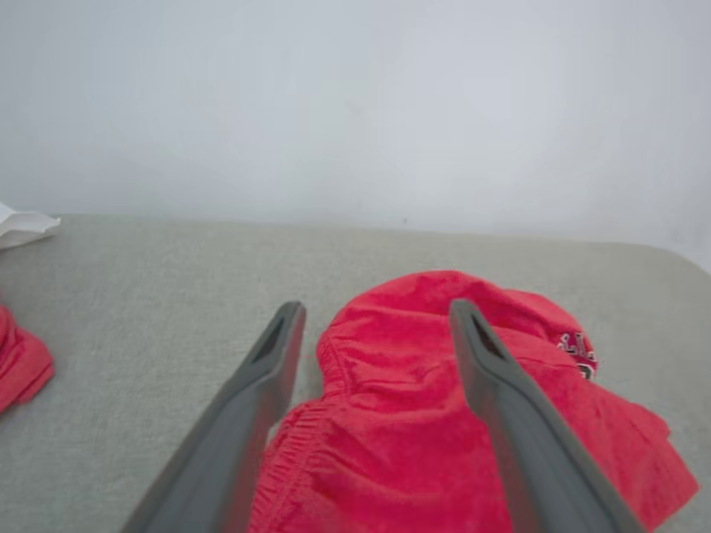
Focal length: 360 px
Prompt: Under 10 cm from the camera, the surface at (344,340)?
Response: No.

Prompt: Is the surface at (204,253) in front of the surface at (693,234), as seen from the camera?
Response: Yes.

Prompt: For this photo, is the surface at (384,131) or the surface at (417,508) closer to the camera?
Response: The surface at (417,508).

